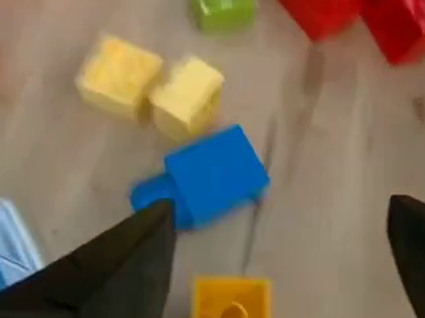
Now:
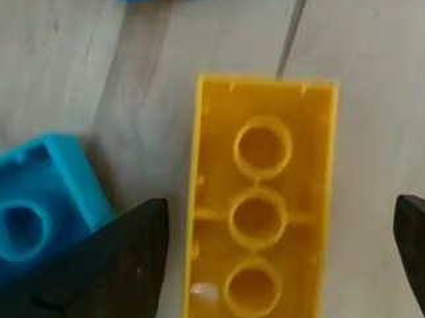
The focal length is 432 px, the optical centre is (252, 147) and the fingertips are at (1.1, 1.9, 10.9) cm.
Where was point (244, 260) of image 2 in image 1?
out of view
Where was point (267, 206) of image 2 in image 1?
out of view
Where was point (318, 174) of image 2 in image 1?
out of view
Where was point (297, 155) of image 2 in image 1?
out of view
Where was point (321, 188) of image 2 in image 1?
out of view
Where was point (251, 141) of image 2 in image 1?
[227, 314]
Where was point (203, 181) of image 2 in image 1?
out of view
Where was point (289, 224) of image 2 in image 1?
out of view
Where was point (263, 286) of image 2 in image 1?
out of view
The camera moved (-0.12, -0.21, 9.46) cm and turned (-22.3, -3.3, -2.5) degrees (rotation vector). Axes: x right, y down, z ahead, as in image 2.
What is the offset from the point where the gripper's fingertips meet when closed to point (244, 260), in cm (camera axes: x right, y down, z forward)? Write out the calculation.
Match in image 1: out of view, so can't triangulate
Depth by eye ~ 9.9 cm
Right of the camera = (x - centre x) * depth / focal length = (244 - 252) * 9.9 / 432 = -0.2 cm
Down from the camera = (y - centre y) * depth / focal length = (260 - 147) * 9.9 / 432 = 2.6 cm
Offset = (right, down, depth) - fingertips = (-0.2, 2.6, 9.9) - (1.1, 1.9, 10.9) = (-1.3, 0.7, -1.0) cm
Between the fingers? yes
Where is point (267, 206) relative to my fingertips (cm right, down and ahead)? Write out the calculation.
Match in image 1: out of view, so can't triangulate
Depth by eye ~ 9.9 cm
Right of the camera = (x - centre x) * depth / focal length = (267 - 252) * 9.9 / 432 = 0.3 cm
Down from the camera = (y - centre y) * depth / focal length = (206 - 147) * 9.9 / 432 = 1.4 cm
Offset = (right, down, depth) - fingertips = (0.3, 1.4, 9.9) - (1.1, 1.9, 10.9) = (-0.8, -0.5, -1.0) cm
Between the fingers? yes
